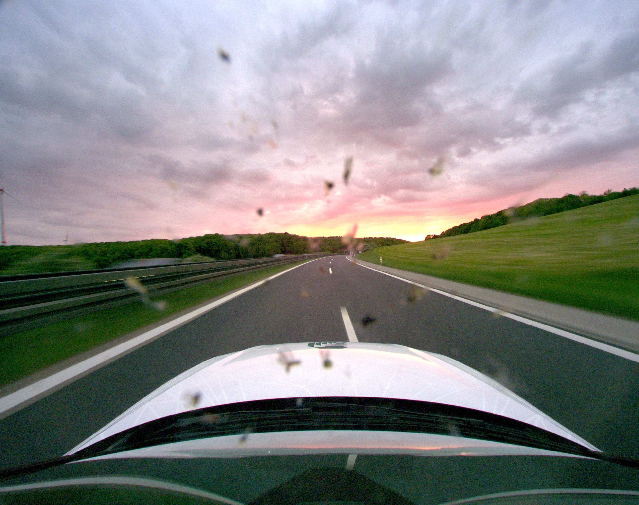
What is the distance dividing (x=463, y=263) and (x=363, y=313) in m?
23.2

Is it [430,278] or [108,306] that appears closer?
[108,306]

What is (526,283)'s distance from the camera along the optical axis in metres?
8.89

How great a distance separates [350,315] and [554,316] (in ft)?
15.1

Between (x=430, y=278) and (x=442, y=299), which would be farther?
(x=430, y=278)

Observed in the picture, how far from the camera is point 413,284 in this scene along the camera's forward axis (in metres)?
11.4

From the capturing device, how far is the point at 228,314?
19.9 ft

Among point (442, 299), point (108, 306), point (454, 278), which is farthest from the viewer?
point (454, 278)

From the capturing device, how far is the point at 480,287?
974 centimetres

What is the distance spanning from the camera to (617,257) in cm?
1635

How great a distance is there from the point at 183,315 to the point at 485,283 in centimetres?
1130

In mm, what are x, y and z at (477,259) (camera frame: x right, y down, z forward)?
(16667, 910, 25955)

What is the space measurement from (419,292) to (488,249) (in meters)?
34.5

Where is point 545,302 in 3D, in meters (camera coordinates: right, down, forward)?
(6.39, 1.45, 6.90)

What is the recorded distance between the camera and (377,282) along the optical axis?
40.5 feet

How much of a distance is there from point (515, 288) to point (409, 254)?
142 feet

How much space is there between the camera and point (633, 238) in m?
24.1

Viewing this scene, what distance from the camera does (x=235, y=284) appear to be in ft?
36.2

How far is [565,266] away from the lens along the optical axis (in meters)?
15.7

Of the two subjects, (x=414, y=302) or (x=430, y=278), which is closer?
(x=414, y=302)

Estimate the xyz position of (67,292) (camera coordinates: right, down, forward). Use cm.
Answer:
(-637, 101, 593)

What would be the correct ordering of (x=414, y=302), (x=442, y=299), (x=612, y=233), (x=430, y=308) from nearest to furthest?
(x=430, y=308) → (x=414, y=302) → (x=442, y=299) → (x=612, y=233)

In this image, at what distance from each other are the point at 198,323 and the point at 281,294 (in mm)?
3979
